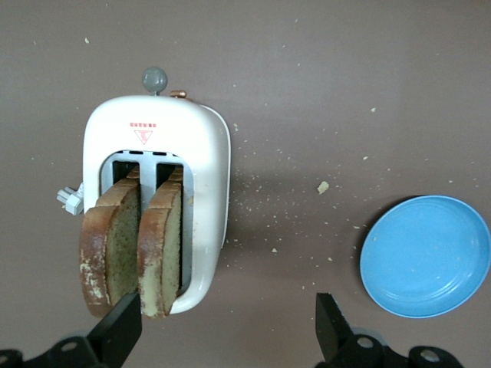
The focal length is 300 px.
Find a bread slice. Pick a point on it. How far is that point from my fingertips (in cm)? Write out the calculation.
Where the fingertips would meet: pixel (229, 299), depth ~ 16.4 cm
Bread slice: pixel (159, 237), depth ~ 21.8 cm
Forward = object depth - fingertip depth = 21.8 - 16.4 = 5.4 cm
Right of the fingertips ~ -5.5 cm
Down from the fingertips ~ -2.6 cm
Straight-line distance = sqrt(forward**2 + right**2 + down**2) = sqrt(5.4**2 + (-5.5)**2 + (-2.6)**2) = 8.1 cm
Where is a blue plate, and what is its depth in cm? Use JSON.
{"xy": [425, 261], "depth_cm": 46.5}
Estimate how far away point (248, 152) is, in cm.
43.5
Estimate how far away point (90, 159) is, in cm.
27.3
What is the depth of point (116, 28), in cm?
40.1
